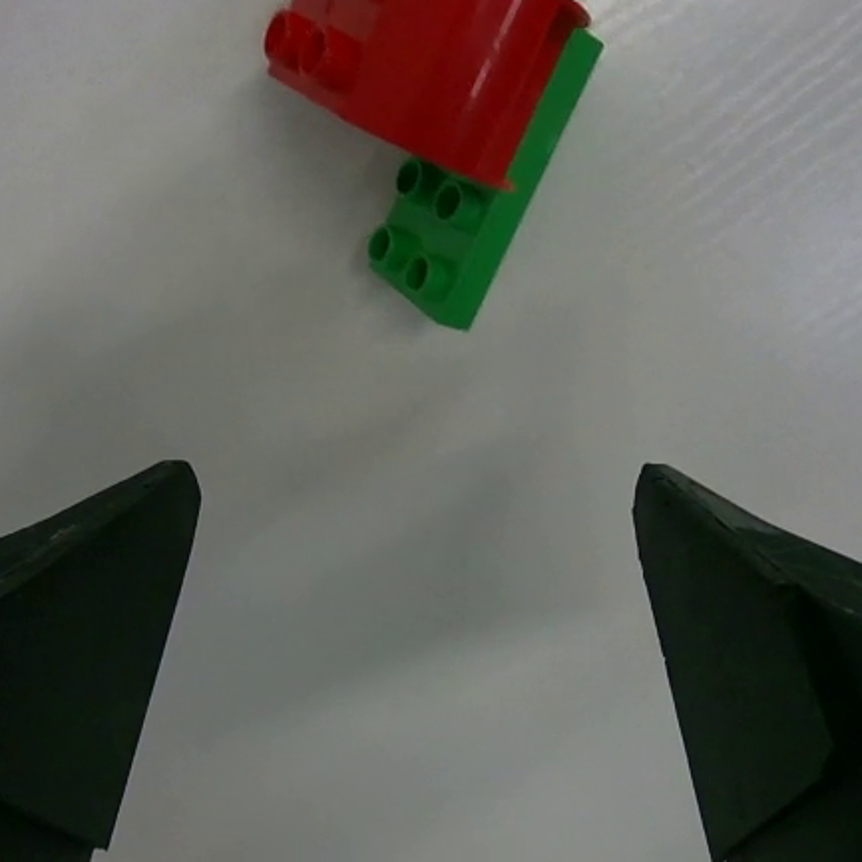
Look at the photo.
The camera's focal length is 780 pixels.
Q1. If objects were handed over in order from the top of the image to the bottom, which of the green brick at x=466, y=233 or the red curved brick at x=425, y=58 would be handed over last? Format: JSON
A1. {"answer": "the green brick"}

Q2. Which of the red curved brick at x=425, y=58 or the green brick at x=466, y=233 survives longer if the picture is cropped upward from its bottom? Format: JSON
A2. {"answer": "the red curved brick"}

